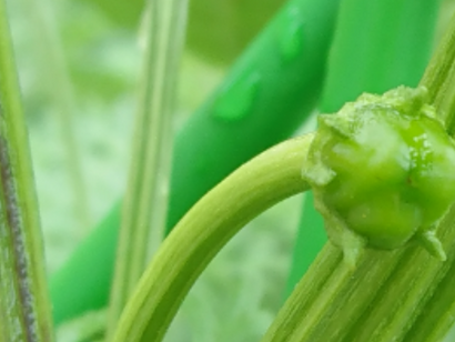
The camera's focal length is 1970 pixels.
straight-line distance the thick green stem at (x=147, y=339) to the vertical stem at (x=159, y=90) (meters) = 0.054
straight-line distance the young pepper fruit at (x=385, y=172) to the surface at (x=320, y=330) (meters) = 0.023
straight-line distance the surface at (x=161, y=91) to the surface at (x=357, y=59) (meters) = 0.021
